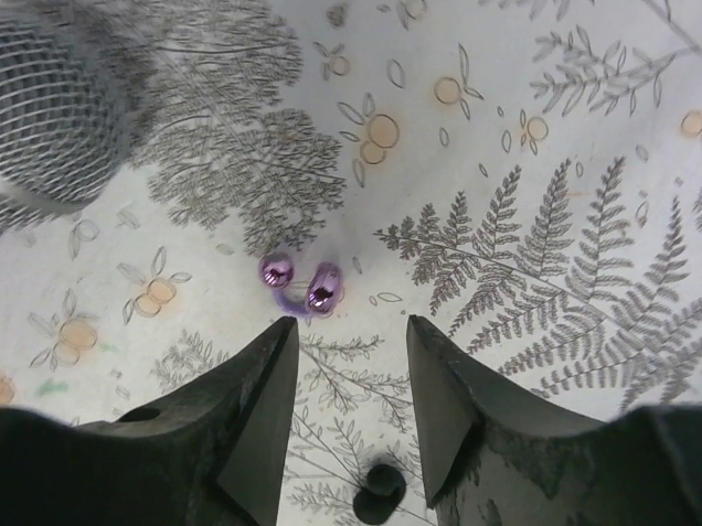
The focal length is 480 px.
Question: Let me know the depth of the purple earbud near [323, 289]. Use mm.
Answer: Around 162 mm.

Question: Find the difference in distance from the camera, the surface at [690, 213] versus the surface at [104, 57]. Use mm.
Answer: Close to 34 mm.

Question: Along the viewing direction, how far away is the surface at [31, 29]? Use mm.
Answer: Looks like 113 mm.

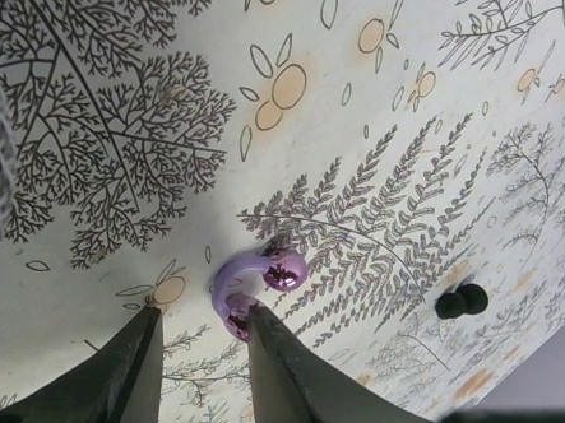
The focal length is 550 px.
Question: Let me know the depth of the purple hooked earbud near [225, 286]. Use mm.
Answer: Around 155 mm.

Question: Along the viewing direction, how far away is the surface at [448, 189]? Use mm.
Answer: Looks like 215 mm.

